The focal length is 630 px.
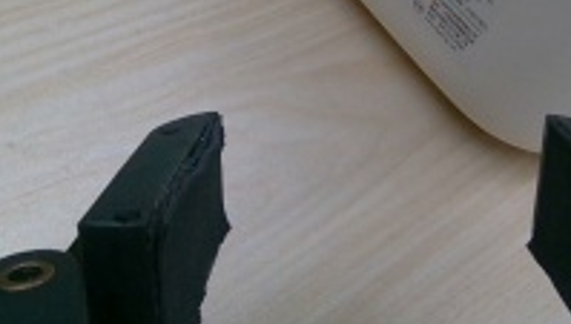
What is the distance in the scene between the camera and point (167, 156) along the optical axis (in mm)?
86

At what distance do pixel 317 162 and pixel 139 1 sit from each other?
73 millimetres

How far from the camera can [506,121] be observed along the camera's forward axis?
0.151m

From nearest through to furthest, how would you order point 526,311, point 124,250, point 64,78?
point 124,250, point 526,311, point 64,78

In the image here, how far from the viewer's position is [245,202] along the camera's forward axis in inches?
6.11

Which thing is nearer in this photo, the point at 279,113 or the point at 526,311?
the point at 526,311

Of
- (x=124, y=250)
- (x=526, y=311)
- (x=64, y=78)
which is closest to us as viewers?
(x=124, y=250)

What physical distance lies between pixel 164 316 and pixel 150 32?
0.399 feet

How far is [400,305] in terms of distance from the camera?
0.476ft

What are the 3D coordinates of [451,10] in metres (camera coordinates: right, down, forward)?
(0.039, -0.035, 0.141)

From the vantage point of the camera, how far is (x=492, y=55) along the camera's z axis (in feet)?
0.454

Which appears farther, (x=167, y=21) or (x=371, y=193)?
(x=167, y=21)

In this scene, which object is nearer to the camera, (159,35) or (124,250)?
(124,250)

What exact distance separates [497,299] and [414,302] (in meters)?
0.021

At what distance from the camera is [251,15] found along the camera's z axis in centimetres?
18.6

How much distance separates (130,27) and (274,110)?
4.9 centimetres

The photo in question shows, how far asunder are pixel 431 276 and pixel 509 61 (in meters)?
0.054

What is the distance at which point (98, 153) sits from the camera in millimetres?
158

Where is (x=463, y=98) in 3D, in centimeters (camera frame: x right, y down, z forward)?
(4.6, -1.6, 15.7)

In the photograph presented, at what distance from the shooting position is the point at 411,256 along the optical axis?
152mm

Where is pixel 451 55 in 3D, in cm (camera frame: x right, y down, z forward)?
(4.1, -2.6, 15.0)

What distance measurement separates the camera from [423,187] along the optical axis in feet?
0.530

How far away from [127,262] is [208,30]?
121 millimetres
